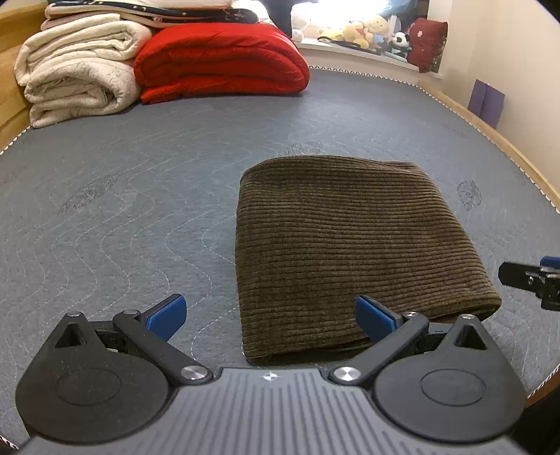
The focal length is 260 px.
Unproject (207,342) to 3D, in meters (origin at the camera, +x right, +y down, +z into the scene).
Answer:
(-0.072, 0.110, 0.253)

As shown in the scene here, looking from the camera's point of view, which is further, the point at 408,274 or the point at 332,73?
the point at 332,73

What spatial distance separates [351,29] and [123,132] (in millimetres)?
1441

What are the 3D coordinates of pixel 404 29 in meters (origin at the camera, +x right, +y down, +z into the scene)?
(0.884, -1.429, 1.219)

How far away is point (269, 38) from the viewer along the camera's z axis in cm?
64.9

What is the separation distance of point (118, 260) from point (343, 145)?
51.3cm

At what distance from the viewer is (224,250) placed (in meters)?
0.339

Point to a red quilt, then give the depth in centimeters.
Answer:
(220, 58), 66.1 centimeters

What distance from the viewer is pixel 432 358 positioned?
0.061 meters

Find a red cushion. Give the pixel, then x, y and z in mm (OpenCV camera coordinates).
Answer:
(429, 43), at (902, -1138, 1028)

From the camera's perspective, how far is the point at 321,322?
0.224 m

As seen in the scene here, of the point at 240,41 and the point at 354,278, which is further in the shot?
the point at 240,41

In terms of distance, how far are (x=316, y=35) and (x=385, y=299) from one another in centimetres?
181.4

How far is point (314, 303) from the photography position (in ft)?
0.767

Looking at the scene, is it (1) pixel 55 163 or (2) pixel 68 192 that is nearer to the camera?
(2) pixel 68 192

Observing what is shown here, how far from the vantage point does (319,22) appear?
4.346 feet

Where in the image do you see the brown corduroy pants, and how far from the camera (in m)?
(354, 240), 0.273 m

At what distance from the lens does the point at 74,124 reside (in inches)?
25.93

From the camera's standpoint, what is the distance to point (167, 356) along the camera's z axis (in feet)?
0.222

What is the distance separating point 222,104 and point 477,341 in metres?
0.815

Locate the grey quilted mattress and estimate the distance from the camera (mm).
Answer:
(122, 217), 369 mm
